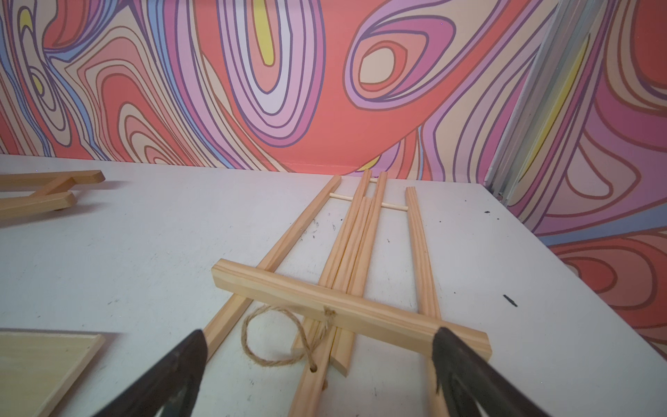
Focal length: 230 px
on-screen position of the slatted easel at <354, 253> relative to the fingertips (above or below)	above
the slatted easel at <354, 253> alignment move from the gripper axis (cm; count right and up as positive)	(4, -8)
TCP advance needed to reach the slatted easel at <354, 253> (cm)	17
